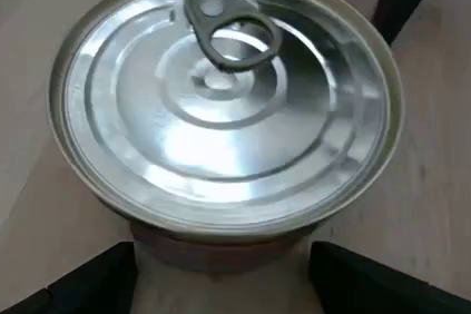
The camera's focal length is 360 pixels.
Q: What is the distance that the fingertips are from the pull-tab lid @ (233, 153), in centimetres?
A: approx. 4.6 centimetres
